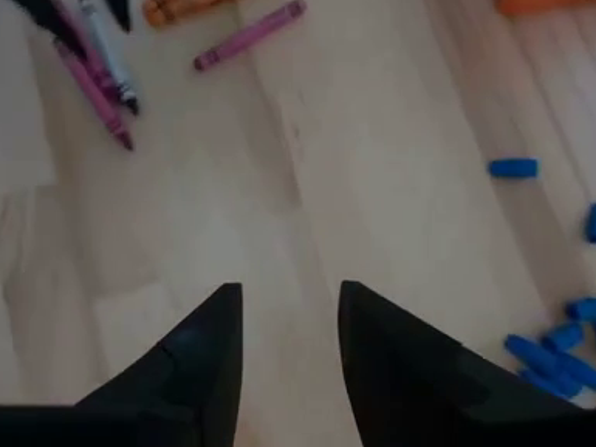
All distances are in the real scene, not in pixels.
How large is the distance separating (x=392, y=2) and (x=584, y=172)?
0.155 meters

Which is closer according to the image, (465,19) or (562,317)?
(562,317)

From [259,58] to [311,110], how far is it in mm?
48

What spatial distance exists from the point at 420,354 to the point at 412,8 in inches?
11.91

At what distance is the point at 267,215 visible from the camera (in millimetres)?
298

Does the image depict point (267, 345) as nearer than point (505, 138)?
Yes

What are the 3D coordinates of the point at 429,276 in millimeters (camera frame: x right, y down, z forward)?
(74, 30, 298)

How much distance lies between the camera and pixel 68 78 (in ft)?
1.002

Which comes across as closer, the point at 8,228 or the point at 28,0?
the point at 28,0

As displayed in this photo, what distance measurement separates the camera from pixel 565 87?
325 millimetres

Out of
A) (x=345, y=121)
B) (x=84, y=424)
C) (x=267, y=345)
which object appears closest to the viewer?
(x=84, y=424)

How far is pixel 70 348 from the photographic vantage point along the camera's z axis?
275mm

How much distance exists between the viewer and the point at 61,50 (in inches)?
12.00

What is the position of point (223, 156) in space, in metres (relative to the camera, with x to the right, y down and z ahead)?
(-0.046, -0.040, 0.303)

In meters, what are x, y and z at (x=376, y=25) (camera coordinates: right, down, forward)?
(0.049, -0.126, 0.325)

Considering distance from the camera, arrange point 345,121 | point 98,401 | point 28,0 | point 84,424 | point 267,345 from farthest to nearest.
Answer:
point 345,121
point 267,345
point 28,0
point 98,401
point 84,424

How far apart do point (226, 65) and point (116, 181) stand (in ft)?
0.329

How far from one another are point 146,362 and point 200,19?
0.295m

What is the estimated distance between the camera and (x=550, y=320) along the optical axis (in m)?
0.298

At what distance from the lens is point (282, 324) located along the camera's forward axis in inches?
11.29

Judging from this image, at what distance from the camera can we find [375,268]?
296 mm

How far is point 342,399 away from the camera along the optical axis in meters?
0.282

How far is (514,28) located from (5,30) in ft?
1.075
